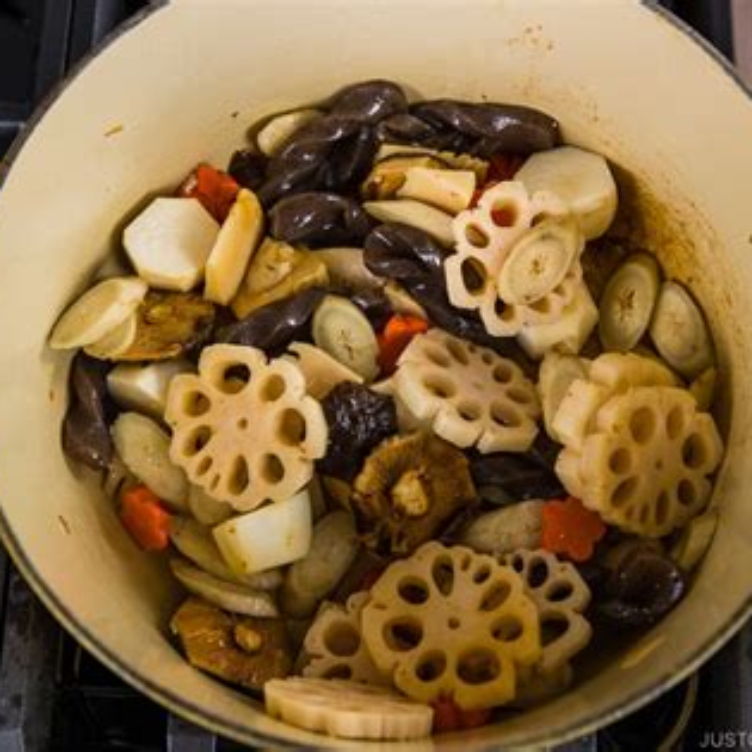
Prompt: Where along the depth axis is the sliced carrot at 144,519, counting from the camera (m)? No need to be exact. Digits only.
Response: 0.71

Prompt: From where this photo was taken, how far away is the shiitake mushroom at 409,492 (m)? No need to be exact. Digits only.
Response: 0.69

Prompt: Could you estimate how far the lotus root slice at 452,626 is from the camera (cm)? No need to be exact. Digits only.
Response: 67

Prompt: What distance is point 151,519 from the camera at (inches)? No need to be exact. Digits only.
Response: 28

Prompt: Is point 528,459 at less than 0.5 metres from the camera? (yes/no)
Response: No.

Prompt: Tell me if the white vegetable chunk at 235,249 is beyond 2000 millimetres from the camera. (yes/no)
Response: No.

